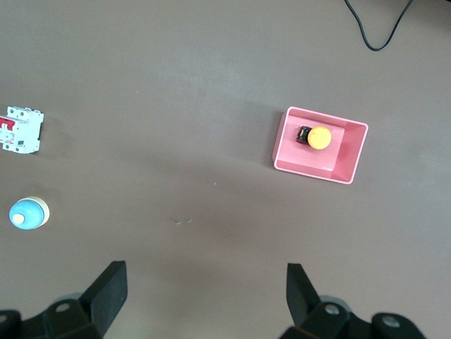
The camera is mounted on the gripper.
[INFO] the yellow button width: 1.5 inches
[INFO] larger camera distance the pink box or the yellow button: The pink box
